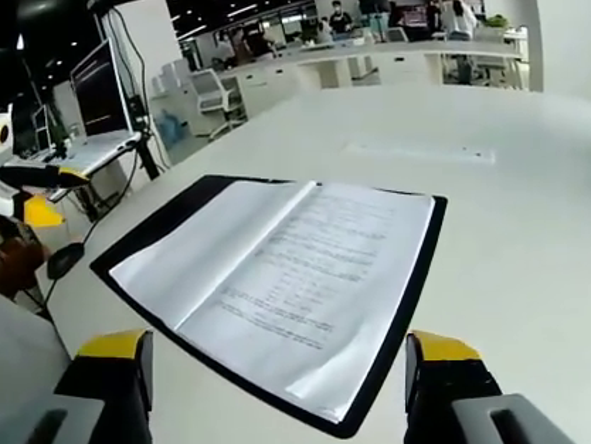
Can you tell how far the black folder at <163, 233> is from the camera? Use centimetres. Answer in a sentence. The black folder at <163, 233> lies at roughly 45.7 cm from the camera.
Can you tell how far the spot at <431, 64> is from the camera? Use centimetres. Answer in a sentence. The spot at <431, 64> lies at roughly 210.1 cm from the camera.
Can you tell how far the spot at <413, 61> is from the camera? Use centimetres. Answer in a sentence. The spot at <413, 61> lies at roughly 195.6 cm from the camera.
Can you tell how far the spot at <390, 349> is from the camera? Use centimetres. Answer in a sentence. The spot at <390, 349> lies at roughly 21.9 cm from the camera.
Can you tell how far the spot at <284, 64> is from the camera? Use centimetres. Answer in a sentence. The spot at <284, 64> lies at roughly 252.7 cm from the camera.
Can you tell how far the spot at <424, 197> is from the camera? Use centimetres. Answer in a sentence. The spot at <424, 197> lies at roughly 37.6 cm from the camera.
